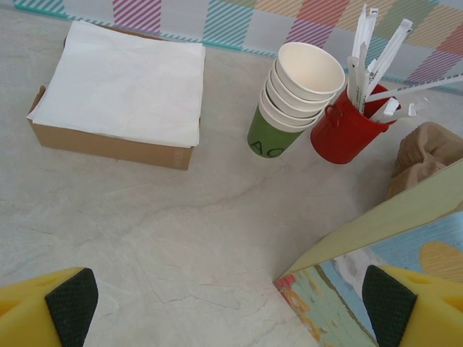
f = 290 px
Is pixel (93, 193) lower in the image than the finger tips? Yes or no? No.
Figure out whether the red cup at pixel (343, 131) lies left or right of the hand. Right.
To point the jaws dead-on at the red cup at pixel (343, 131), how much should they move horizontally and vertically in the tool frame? Right by 183 mm, then down by 63 mm.
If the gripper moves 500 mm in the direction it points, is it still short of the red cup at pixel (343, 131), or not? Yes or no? No.
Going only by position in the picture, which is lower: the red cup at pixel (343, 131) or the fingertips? The fingertips.
